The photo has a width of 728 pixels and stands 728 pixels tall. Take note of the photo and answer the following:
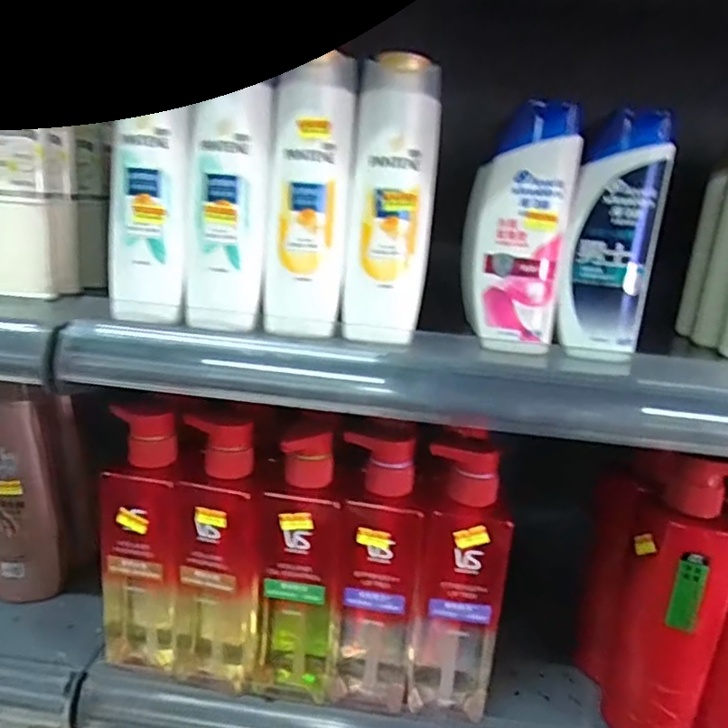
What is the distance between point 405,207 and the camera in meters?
0.394

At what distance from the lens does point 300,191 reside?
39.5cm

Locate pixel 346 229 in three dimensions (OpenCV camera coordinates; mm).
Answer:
(-12, -91, 405)

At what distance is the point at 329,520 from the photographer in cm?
43.2

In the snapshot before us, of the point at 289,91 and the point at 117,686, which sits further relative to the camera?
the point at 117,686

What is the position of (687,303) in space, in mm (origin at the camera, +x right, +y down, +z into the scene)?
(289, -54, 531)

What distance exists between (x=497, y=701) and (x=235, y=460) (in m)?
0.293

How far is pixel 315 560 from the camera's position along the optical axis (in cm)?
44.0

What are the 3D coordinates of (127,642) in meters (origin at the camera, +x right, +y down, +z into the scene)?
(-0.200, 0.236, 0.505)

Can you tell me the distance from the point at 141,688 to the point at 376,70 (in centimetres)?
50.3

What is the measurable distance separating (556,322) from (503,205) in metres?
0.092

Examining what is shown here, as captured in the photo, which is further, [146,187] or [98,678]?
[98,678]

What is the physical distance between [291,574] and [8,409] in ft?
0.937

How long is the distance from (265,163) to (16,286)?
0.235m

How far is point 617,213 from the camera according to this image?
392mm

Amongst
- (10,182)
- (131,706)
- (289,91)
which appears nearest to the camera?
(289,91)

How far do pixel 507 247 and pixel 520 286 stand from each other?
0.091ft

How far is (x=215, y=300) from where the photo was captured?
41.6 centimetres

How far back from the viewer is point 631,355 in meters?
0.416

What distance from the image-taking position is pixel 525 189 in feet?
1.284

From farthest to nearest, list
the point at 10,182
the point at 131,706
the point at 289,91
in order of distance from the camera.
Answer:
the point at 131,706 > the point at 10,182 > the point at 289,91

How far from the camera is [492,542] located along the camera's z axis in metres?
0.430
